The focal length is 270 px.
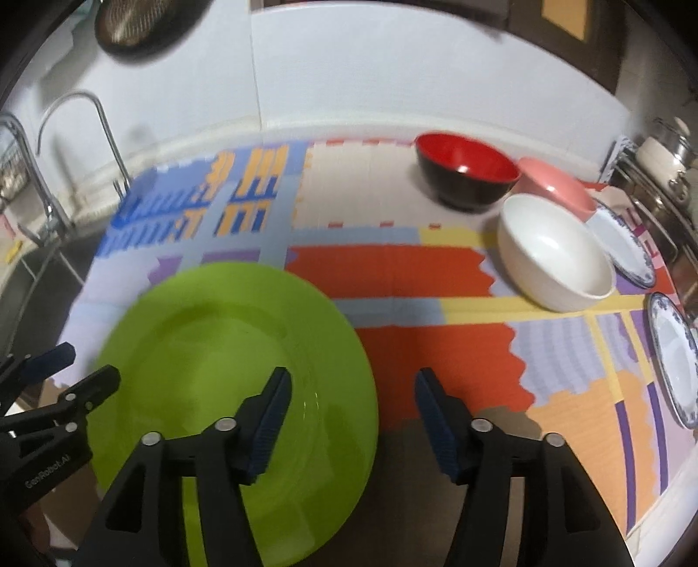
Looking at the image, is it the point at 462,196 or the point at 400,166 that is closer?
the point at 462,196

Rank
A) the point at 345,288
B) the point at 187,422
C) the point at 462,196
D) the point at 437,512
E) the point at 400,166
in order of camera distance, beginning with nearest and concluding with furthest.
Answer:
1. the point at 437,512
2. the point at 187,422
3. the point at 345,288
4. the point at 462,196
5. the point at 400,166

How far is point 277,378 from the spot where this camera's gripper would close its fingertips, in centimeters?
4.3

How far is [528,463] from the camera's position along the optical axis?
6.0cm

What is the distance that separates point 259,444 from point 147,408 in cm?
14.4

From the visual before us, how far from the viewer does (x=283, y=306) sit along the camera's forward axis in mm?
176

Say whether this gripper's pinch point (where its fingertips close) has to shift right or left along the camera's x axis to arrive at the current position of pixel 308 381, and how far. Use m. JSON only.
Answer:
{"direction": "left", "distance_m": 0.027}

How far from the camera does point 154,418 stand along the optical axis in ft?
0.456

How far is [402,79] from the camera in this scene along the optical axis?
297 mm

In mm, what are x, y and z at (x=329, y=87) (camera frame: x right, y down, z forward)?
(-35, -315, 306)

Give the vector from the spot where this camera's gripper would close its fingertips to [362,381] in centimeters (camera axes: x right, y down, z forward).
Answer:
(0.4, 0.7, 1.2)

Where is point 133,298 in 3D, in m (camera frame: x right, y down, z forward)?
(-0.218, -0.002, 0.202)

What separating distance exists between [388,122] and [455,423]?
0.417 metres

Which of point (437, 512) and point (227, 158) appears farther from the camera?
point (227, 158)

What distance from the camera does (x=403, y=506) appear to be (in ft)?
0.392

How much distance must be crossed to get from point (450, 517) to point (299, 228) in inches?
10.48

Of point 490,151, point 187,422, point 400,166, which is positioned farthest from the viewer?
point 400,166

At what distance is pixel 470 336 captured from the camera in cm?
18.5

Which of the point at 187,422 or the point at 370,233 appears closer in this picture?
the point at 187,422

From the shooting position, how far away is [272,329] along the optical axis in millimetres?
176

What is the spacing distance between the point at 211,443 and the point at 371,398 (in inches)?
3.51

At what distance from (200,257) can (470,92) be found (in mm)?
450

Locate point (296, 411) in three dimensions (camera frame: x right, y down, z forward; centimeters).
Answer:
(-3.3, 6.5, 14.6)

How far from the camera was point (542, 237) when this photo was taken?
0.736ft

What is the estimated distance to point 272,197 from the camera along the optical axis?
11.27 inches

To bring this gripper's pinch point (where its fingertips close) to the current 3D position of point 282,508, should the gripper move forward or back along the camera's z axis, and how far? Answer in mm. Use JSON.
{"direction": "back", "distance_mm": 23}

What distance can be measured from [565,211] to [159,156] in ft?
1.988
